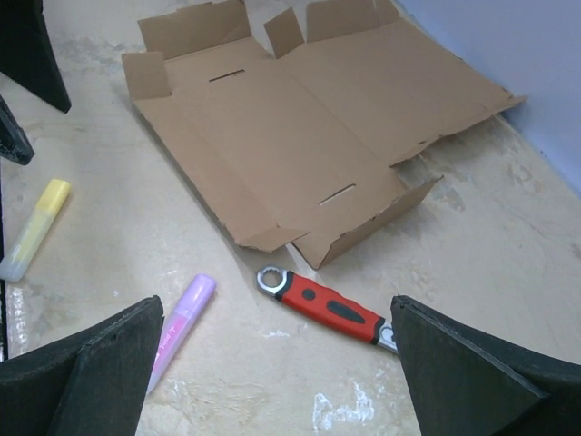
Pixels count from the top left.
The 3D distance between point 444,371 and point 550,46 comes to sixty-six centimetres.
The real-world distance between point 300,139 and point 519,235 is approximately thirty-one centimetres.
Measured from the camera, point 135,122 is fifty-one centimetres away.
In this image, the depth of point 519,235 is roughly fifty centimetres.
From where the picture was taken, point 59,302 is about thirty-seven centimetres away.
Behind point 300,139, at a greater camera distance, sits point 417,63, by fourteen centimetres.
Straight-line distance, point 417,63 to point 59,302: sixty-four centimetres.
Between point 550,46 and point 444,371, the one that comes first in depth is point 444,371.
